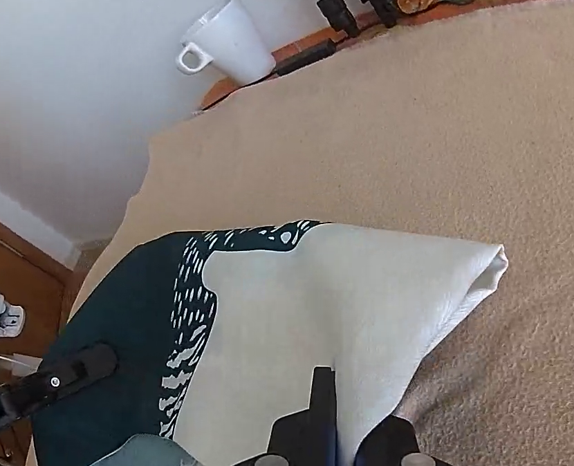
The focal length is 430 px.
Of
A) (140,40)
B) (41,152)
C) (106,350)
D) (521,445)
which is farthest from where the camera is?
(41,152)

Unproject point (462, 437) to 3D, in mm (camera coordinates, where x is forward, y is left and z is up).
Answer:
(130, -62, -73)

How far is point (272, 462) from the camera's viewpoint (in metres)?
0.07

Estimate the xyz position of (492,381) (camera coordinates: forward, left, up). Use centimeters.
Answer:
(13.4, -7.4, -5.3)

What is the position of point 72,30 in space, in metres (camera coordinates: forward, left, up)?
(0.590, 0.365, 0.341)

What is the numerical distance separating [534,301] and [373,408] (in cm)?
9.0

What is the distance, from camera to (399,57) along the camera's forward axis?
309 mm

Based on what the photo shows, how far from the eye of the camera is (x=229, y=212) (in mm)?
323

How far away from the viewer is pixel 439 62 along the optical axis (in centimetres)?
27.1

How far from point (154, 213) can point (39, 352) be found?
3.964 feet

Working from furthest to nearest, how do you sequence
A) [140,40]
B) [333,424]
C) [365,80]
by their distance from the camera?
[140,40] → [365,80] → [333,424]

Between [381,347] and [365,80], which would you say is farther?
[365,80]

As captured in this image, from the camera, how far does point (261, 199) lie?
305 millimetres

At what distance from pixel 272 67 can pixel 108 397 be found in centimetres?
41.7

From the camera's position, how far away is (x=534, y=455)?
0.357 ft

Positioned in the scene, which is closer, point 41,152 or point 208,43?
point 208,43

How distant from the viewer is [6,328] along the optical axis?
0.56 meters

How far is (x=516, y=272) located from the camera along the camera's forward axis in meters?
0.15

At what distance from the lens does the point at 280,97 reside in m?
0.39

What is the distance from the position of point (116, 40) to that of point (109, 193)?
557 mm

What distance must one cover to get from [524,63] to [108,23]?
585 mm

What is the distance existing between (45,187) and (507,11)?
1.31 m

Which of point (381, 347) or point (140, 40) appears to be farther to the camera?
point (140, 40)
